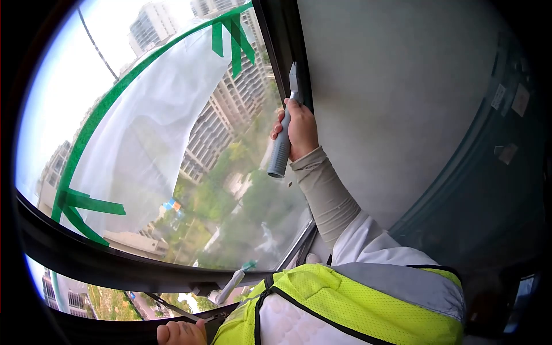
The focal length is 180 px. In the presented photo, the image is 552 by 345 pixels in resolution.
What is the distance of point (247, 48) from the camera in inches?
9.38

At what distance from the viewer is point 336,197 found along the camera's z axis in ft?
0.913

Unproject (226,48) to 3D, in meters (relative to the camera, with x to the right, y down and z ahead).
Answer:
(-0.098, -0.215, 0.216)

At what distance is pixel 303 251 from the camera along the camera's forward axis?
3.996 ft

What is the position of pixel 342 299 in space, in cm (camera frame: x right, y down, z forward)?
(6.6, 14.2, 17.2)

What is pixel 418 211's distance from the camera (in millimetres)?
425

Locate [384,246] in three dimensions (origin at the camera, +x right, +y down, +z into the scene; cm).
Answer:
(15.6, 10.5, 24.2)

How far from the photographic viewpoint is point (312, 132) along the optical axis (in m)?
0.280

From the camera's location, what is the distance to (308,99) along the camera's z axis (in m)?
0.387

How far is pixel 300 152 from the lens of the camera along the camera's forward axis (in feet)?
0.905

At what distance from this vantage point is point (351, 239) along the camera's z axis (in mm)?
268

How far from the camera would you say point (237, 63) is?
0.242m
